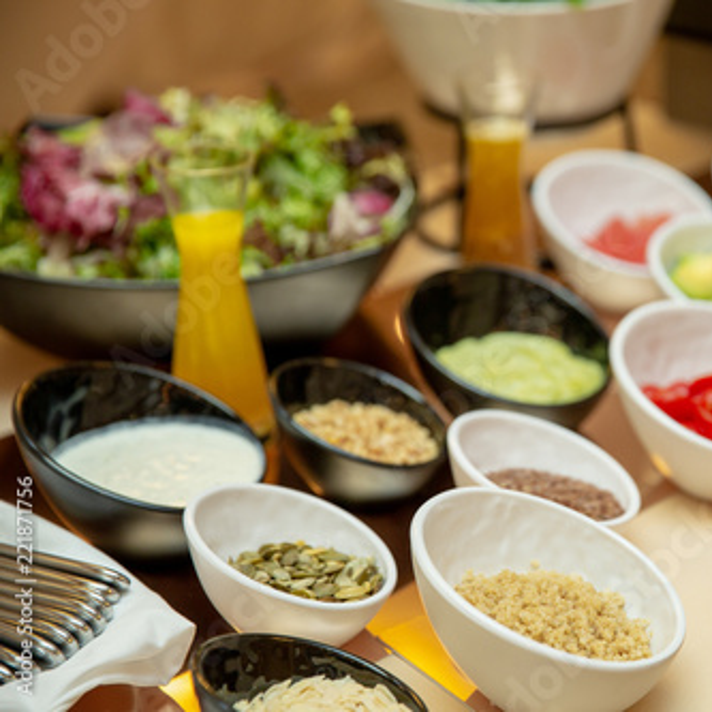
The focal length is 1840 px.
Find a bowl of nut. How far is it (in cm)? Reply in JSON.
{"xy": [287, 563], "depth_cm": 92.5}
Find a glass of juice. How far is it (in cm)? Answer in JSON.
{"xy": [214, 276], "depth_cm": 103.6}
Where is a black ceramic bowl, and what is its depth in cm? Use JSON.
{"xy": [97, 409], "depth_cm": 102.0}
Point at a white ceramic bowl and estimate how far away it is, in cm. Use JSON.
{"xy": [710, 353], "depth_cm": 115.7}
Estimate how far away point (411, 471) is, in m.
0.998
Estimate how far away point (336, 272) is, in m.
1.111
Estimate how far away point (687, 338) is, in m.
1.153
